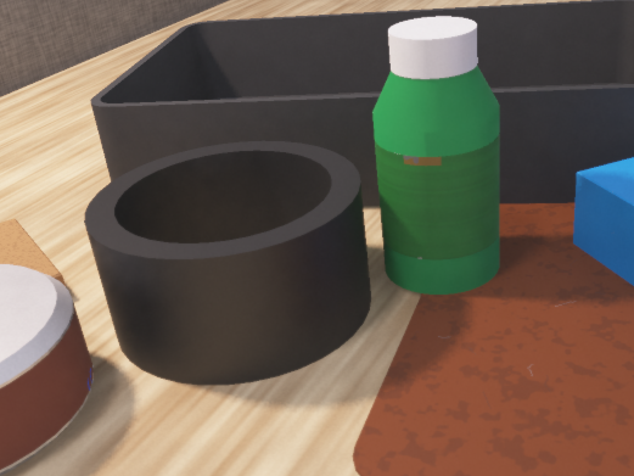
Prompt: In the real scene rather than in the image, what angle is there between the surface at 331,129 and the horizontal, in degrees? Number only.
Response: 90

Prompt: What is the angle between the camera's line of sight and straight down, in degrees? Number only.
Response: 63

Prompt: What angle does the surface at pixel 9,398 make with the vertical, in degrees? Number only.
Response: 0

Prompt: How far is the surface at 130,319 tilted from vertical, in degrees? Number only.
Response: 0

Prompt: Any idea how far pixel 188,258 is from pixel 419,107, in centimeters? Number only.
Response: 9

